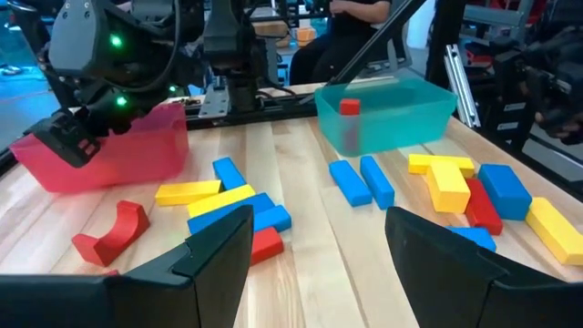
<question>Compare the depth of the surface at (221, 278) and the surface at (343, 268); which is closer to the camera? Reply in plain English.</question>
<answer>Of the surface at (221, 278) and the surface at (343, 268), the camera is closer to the surface at (221, 278).</answer>
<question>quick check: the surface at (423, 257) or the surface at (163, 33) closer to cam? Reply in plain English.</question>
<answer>Of the surface at (423, 257) and the surface at (163, 33), the camera is closer to the surface at (423, 257).</answer>
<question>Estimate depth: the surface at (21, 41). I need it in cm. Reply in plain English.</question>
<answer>From the viewpoint of this photo, the surface at (21, 41) is 396.4 centimeters away.</answer>
